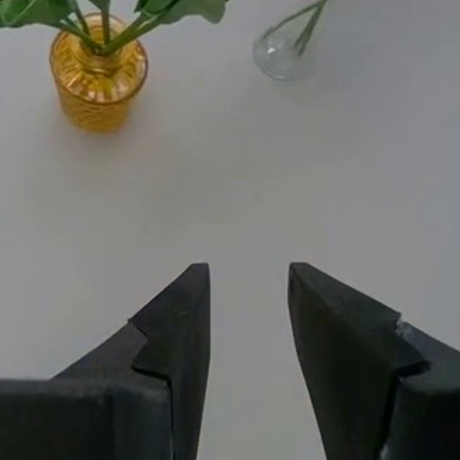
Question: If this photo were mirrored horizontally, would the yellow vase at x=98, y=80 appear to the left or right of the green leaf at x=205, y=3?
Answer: Right.

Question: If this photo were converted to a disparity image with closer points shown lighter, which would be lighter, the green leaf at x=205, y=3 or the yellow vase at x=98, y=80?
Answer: The green leaf.

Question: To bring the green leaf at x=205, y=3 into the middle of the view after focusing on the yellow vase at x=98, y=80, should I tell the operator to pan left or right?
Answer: Right.

